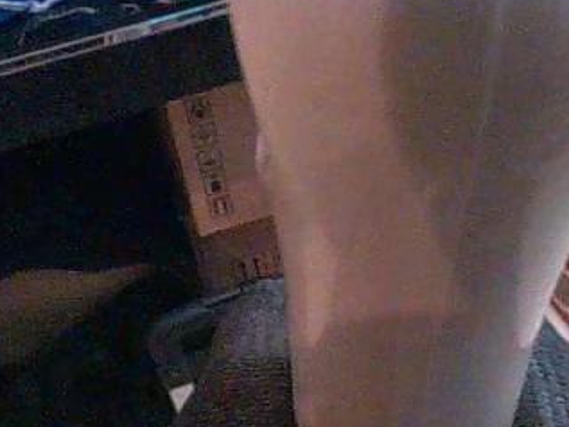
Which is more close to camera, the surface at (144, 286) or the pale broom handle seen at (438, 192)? The pale broom handle seen at (438, 192) is nearer.
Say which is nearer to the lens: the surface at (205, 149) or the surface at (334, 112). The nearer one is the surface at (334, 112).
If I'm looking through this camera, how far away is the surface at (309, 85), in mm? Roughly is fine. The depth is 62 millimetres.
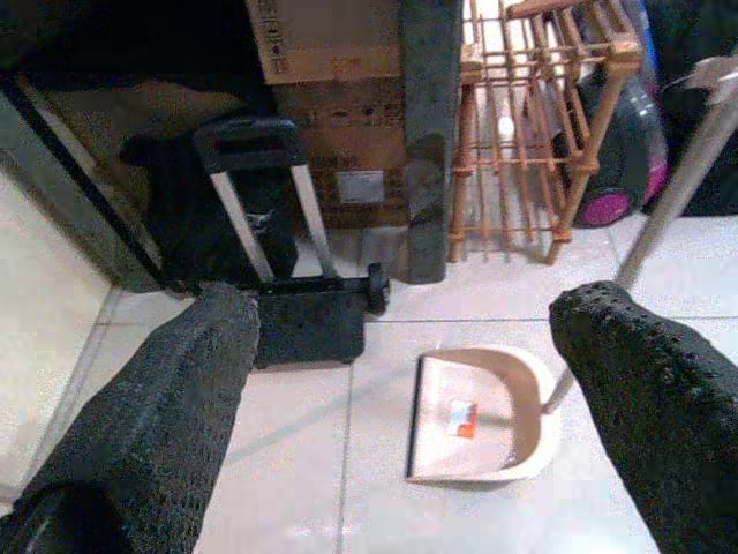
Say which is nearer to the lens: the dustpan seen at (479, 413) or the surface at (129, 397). The nearer one is the surface at (129, 397).
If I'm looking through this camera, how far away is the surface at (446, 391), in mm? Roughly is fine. The depth is 861 millimetres.
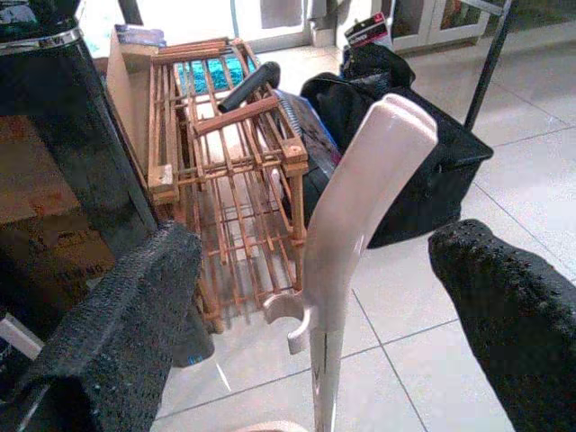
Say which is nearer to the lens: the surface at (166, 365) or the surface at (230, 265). The nearer one is the surface at (166, 365).
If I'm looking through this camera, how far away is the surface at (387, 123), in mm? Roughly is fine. The depth is 93 millimetres.
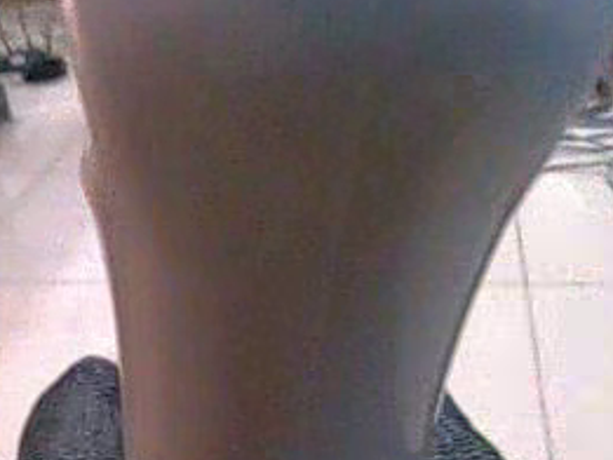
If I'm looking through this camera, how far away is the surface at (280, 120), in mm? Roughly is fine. The depth is 60 millimetres.
